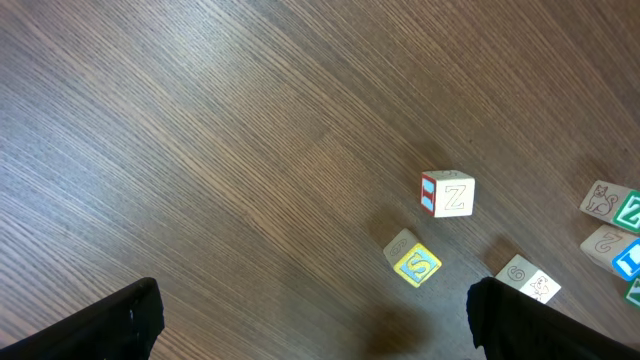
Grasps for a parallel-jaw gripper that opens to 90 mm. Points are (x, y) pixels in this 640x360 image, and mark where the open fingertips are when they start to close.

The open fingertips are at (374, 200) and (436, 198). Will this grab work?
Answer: No

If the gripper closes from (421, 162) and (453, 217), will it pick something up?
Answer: Yes

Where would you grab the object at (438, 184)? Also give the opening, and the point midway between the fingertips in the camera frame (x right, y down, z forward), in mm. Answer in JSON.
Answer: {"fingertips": [[438, 219], [441, 158]], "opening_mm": 52, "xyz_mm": [97, 7, 266]}

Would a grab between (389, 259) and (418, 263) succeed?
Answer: No

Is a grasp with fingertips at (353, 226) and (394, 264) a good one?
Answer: No

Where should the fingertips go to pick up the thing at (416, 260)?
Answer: [[365, 240], [436, 279]]

